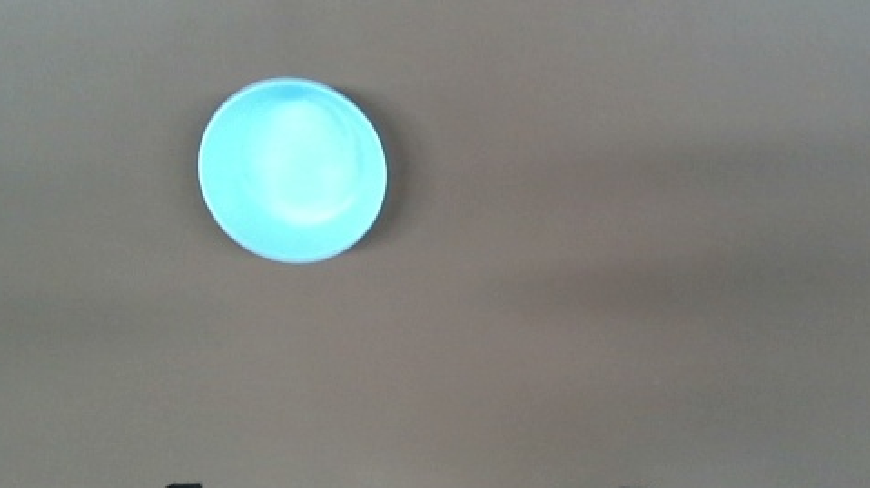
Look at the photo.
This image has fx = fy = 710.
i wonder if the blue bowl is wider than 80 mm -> Yes
